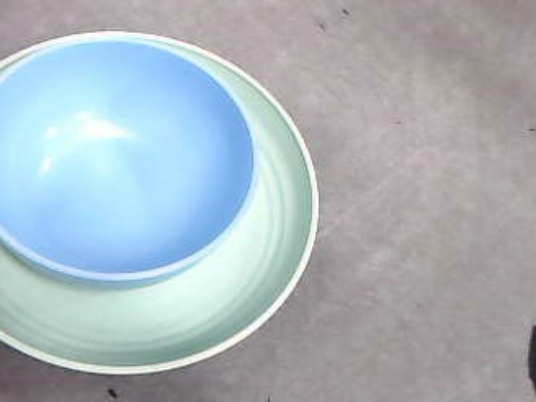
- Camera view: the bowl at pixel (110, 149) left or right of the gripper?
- Left.
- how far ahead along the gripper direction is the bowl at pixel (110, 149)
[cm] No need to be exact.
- About 29 cm.
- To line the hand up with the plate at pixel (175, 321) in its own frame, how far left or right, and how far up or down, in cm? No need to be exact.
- It's 4 cm to the left and 12 cm down in the gripper's frame.
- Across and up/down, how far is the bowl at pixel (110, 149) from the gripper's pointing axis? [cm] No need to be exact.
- Aligning the claw with the bowl at pixel (110, 149) in the gripper frame takes 9 cm to the left and 7 cm down.
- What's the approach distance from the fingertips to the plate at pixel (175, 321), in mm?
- Roughly 205 mm.
